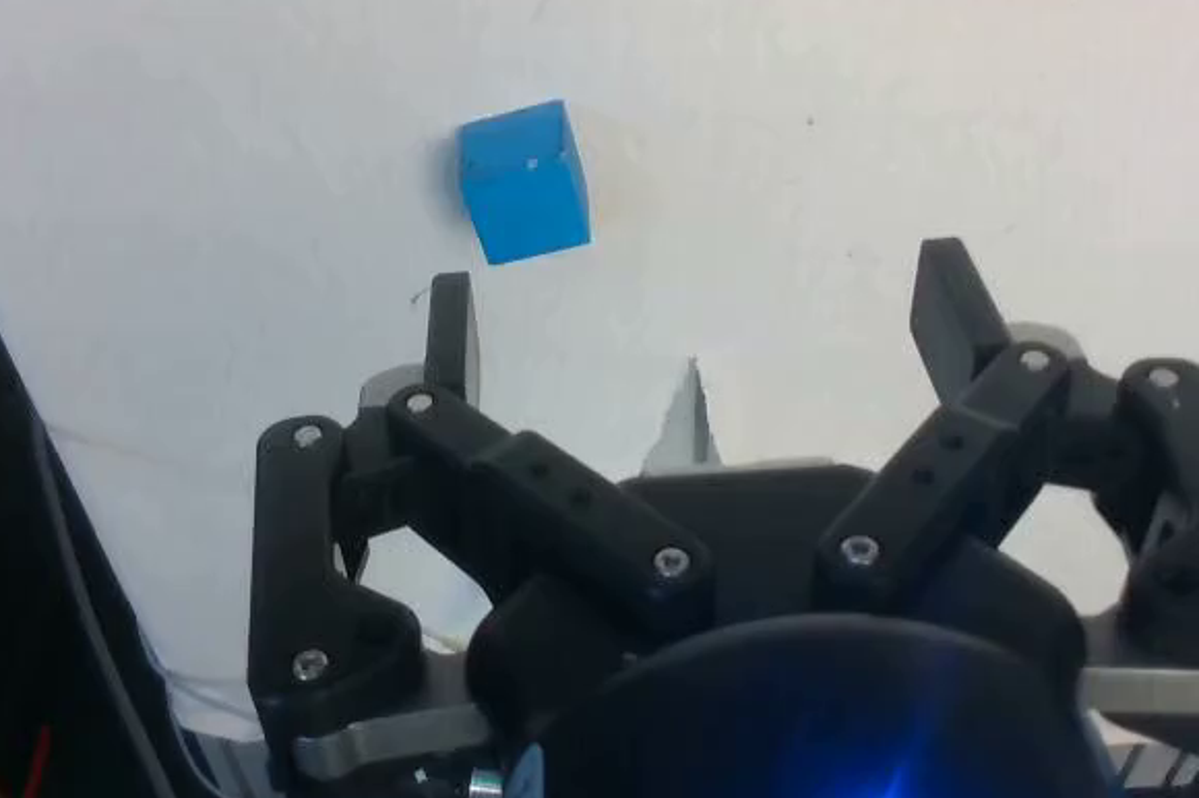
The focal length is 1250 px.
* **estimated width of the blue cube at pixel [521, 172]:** 5 centimeters
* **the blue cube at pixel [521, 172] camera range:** 55 centimeters
